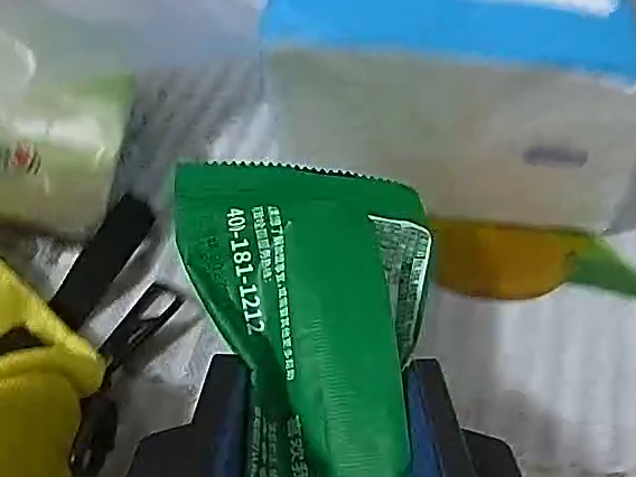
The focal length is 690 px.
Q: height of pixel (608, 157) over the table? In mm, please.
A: 28
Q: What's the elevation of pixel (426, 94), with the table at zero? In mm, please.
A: 42
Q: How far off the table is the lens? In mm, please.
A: 139
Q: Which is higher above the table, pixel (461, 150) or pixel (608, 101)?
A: pixel (608, 101)
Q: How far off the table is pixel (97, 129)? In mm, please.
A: 27
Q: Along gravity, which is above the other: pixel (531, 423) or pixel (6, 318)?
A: pixel (6, 318)
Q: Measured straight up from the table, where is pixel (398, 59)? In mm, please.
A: 51
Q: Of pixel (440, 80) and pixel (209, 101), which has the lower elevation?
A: pixel (209, 101)
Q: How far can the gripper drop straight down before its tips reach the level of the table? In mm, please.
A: 17
